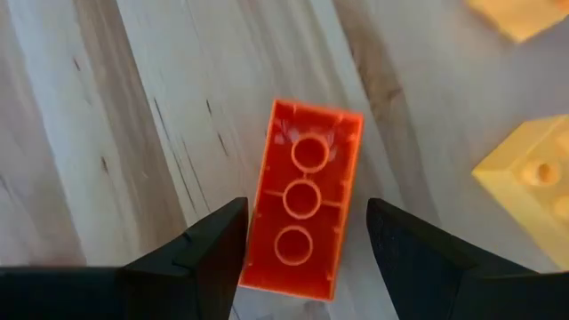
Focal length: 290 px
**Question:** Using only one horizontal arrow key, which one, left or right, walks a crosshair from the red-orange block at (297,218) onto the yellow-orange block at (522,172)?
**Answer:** right

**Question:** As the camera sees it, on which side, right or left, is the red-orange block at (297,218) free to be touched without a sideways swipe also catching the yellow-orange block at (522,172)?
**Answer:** left

